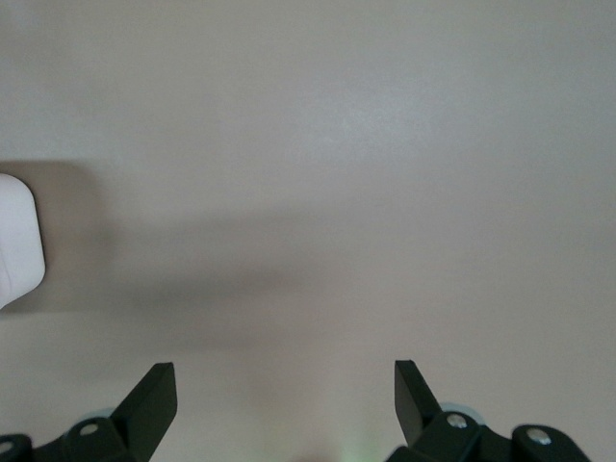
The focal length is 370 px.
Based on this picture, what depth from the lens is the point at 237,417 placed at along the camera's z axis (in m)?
0.676

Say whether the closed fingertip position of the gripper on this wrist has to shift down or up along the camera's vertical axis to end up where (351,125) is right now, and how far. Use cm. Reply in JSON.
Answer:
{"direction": "up", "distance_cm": 22.4}

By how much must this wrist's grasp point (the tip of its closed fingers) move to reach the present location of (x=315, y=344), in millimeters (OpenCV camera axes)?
(19, 133, 480)

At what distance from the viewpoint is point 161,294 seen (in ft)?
2.066

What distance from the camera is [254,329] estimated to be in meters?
0.640

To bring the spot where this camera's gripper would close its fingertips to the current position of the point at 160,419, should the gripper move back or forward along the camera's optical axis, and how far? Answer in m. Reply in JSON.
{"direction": "back", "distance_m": 0.030}

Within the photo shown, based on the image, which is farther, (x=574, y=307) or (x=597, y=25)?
(x=574, y=307)

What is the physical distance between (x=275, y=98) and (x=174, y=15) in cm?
18.8

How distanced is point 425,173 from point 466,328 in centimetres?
27.5

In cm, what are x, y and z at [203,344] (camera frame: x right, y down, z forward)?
(-18.6, 19.5, 64.7)

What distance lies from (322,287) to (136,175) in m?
0.351

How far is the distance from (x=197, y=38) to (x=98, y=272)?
41.1cm

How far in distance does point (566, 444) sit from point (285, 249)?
0.532 m

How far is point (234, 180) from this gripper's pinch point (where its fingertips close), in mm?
463

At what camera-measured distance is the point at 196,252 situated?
61.5cm

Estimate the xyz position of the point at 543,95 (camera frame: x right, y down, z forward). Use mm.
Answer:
(352, -207, 558)

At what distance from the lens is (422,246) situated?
0.607 m

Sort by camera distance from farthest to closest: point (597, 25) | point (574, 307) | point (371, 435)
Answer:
point (371, 435)
point (574, 307)
point (597, 25)

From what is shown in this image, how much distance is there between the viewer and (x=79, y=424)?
0.365 feet

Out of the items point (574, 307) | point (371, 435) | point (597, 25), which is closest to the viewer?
point (597, 25)

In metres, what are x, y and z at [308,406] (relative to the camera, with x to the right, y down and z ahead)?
(-0.003, 0.314, 0.669)

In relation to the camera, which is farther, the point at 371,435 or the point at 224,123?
the point at 371,435

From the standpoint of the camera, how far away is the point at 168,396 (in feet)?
0.468

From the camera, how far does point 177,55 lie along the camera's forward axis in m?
0.554

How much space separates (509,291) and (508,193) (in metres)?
0.164

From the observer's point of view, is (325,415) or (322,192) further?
(325,415)

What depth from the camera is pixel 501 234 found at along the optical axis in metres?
0.601
